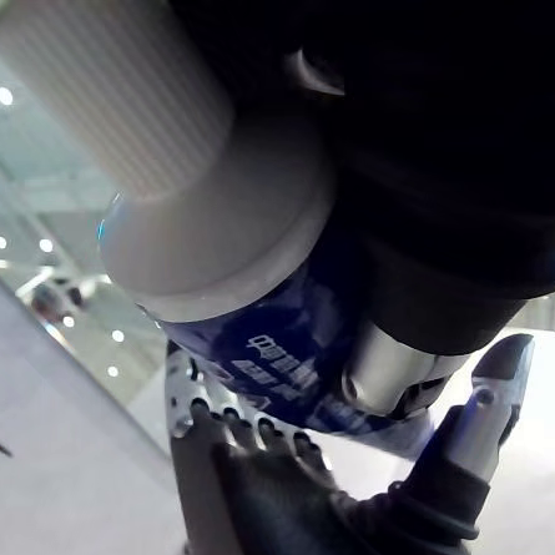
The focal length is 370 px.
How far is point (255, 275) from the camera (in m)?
0.061
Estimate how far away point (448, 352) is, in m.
0.074
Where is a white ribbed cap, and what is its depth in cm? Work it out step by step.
Location: (110, 65)
Edge pixels: (64, 125), (175, 23)
Size in pixels = sqrt((175 - 64)^2 + (125 - 23)^2) = 151 px
True size ≈ 2.0 cm
Depth = focal length * true size / size in pixels = 370 * 2.0 / 151 = 4.9 cm
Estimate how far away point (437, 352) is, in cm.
7.4
